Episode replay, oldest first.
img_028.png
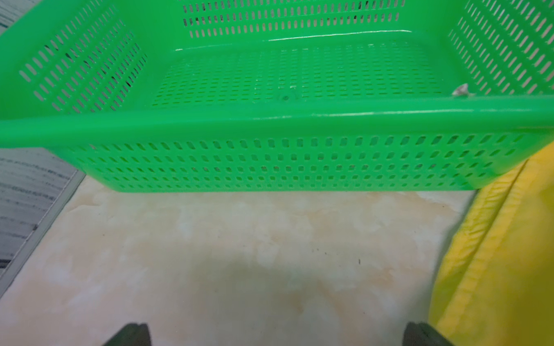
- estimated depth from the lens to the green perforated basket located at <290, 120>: 12cm
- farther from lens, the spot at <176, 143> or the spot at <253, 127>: the spot at <176, 143>
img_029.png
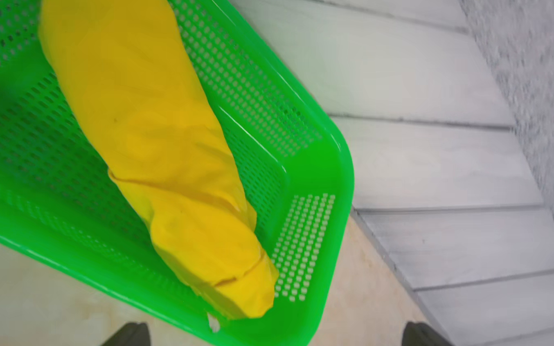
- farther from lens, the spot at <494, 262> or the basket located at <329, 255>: the spot at <494, 262>
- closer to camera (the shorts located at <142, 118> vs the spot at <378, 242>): the shorts located at <142, 118>
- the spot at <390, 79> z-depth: 32cm
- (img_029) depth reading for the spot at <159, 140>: 23cm
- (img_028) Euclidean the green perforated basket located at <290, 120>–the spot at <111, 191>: 16cm
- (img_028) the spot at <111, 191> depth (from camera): 20cm
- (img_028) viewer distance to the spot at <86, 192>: 20cm
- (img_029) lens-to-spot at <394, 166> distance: 41cm
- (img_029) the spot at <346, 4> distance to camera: 28cm
